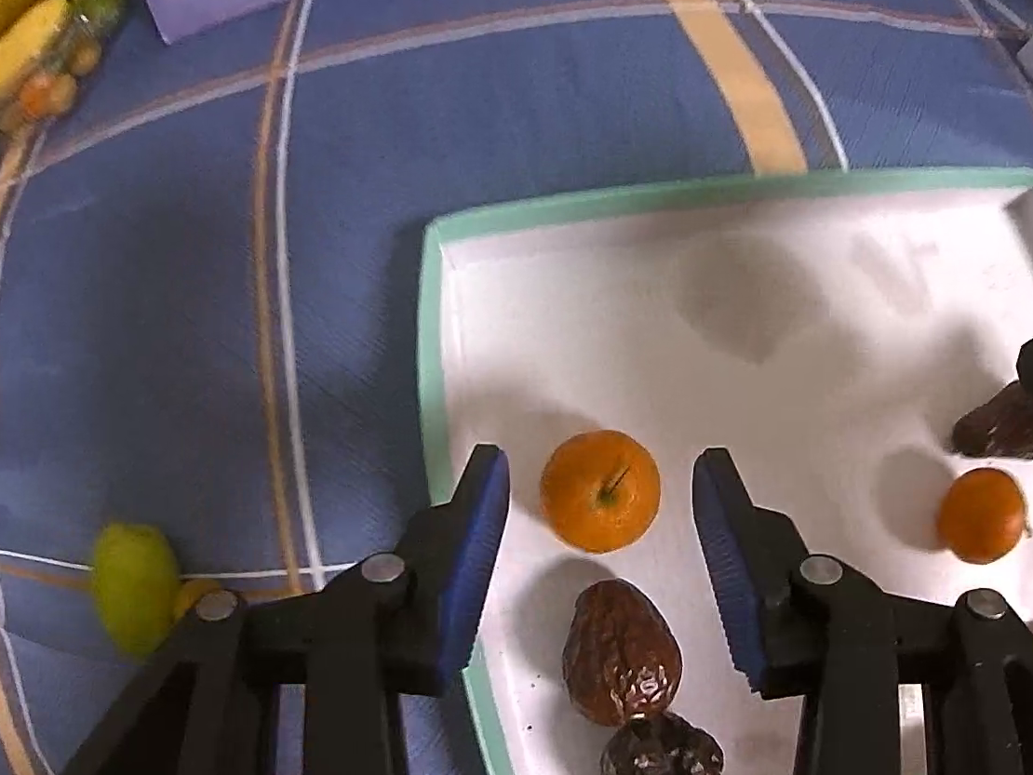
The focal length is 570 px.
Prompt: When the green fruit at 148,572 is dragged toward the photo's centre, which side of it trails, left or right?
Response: Left.

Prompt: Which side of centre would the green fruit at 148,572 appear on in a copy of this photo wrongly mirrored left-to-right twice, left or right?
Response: Left.

